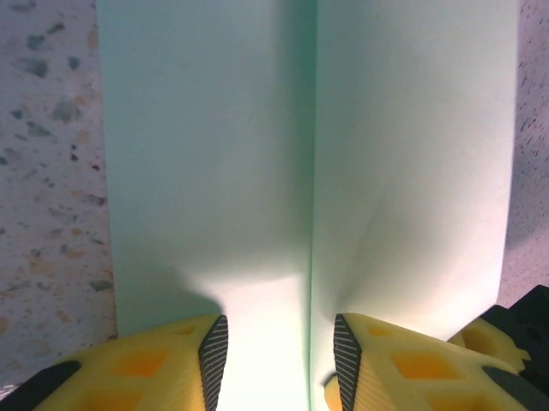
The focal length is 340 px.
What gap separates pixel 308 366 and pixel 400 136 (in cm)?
8.8

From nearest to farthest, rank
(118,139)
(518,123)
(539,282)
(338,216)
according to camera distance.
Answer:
(118,139) < (338,216) < (518,123) < (539,282)

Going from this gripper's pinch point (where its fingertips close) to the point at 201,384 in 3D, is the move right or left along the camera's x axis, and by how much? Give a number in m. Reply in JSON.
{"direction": "left", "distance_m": 0.017}

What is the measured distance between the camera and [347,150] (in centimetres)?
9.1

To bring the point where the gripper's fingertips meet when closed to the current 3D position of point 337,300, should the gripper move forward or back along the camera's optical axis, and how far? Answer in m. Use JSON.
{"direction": "forward", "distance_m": 0.021}

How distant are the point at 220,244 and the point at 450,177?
0.313 ft

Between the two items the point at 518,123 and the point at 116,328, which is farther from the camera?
the point at 518,123

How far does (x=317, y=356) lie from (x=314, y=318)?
0.018 meters

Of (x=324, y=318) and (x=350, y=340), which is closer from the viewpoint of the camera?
(x=350, y=340)

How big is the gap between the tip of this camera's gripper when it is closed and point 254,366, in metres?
0.026

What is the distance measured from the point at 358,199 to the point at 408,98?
0.033 m

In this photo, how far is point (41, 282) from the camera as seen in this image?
0.061 metres

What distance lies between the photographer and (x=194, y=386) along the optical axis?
64mm

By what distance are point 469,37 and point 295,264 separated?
0.086m

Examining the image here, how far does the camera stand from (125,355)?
67mm

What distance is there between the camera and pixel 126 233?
67 millimetres

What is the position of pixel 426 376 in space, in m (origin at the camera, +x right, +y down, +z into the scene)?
(0.030, 0.033, 0.064)

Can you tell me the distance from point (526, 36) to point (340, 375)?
5.15 inches

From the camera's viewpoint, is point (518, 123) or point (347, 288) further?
point (518, 123)

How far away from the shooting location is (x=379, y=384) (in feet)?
0.185

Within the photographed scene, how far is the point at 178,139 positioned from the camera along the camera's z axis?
64mm

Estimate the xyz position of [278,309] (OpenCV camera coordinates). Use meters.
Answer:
(0.001, 0.032, 0.103)

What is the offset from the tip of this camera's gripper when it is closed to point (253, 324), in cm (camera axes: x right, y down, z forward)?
(-0.8, 0.2, 0.7)

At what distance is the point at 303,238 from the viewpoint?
0.096 metres

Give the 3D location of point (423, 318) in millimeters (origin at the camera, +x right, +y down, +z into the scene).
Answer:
(63, 49, 141)

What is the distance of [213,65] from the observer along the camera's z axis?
62 millimetres

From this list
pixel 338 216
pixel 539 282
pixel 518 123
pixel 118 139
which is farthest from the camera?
pixel 539 282
